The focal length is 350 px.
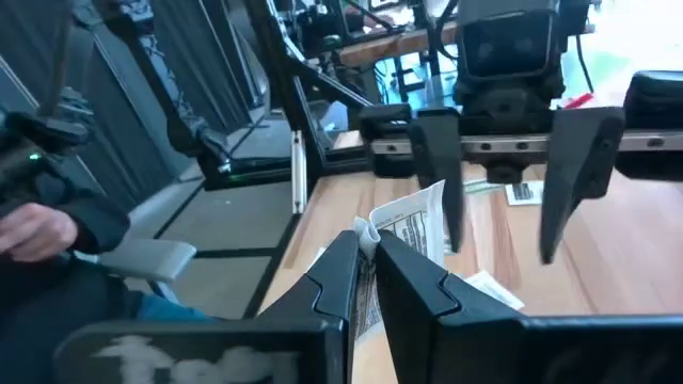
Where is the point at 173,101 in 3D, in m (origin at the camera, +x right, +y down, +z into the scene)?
(-0.286, -0.151, 0.592)

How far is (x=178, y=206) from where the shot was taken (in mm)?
2723

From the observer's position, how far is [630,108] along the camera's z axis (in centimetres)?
17.7

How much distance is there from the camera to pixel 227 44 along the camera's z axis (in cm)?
346.4

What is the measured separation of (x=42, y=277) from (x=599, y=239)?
0.827 metres

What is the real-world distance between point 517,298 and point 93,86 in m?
3.003

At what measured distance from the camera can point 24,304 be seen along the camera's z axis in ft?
1.794

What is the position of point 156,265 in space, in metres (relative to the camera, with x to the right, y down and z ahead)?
(-0.362, 0.149, 0.680)

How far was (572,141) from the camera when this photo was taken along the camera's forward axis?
0.551 feet

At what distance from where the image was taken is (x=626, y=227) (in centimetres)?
39.5

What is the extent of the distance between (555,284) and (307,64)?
46.1 cm

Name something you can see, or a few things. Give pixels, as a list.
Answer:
- white packet (411, 237)

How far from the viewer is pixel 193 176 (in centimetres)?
313.6

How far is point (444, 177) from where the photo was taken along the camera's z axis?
18.9 cm

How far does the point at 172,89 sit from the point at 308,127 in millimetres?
236

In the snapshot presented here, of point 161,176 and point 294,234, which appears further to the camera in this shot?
point 161,176

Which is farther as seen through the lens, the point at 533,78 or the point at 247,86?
the point at 247,86
